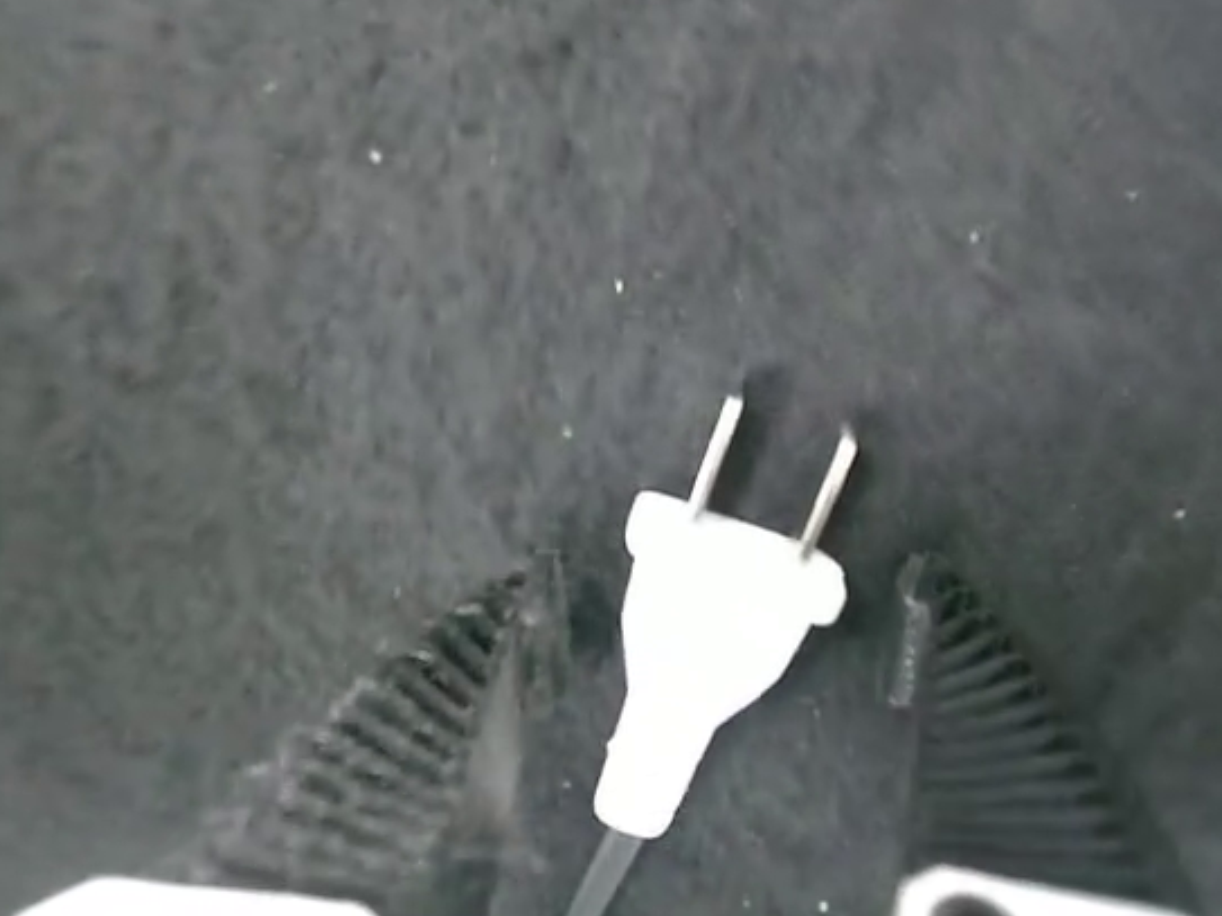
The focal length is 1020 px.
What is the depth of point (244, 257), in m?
0.111
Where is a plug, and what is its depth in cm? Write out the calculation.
Pixel: (710, 647)
Edge pixels: (623, 611), (808, 632)
Size in pixels = √((808 - 623)² + (632 - 611)²) = 186 px
Real size ≈ 2.1 cm
Distance = focal length · real size / size in pixels = 1020 · 2.1 / 186 = 11.5 cm
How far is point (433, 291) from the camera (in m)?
0.110
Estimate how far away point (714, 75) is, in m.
0.102
